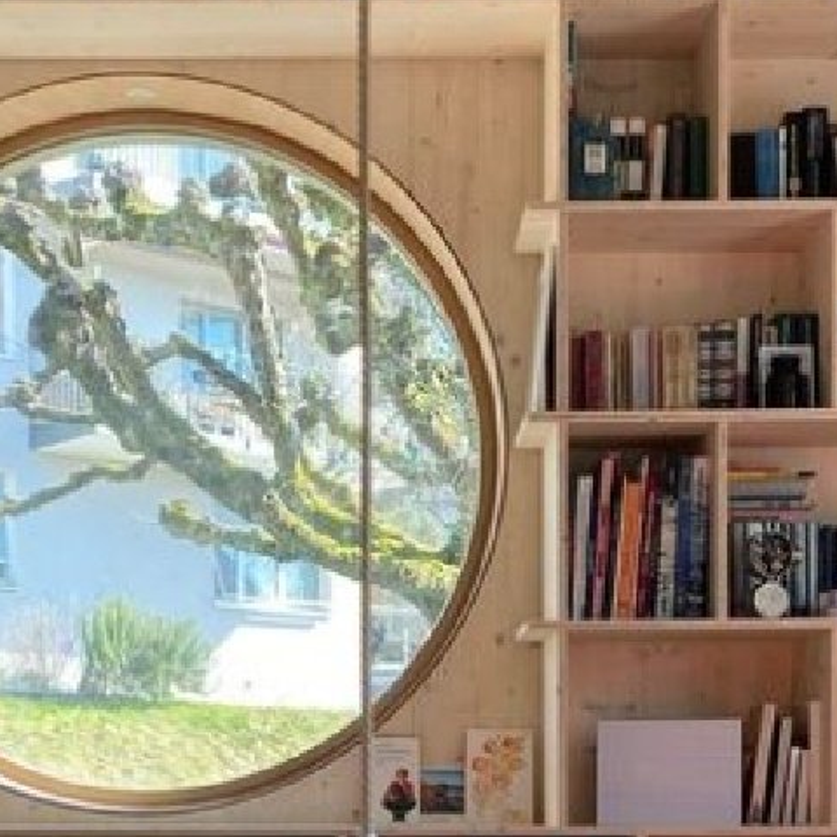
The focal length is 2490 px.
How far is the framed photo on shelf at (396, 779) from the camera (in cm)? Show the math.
Edge pixels: (395, 735), (395, 822)
Physical size ≈ 19.5 cm
Size in the image = 822 − 735 = 87 px
Distance = focal length × physical size ÷ size in the image = 2490 × 19.5 ÷ 87 = 558.1 cm
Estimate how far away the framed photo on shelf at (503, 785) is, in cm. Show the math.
Edge pixels: (499, 729), (499, 829)
Physical size ≈ 22.4 cm
Size in the image = 829 − 729 = 100 px
Distance = focal length × physical size ÷ size in the image = 2490 × 22.4 ÷ 100 = 557.8 cm
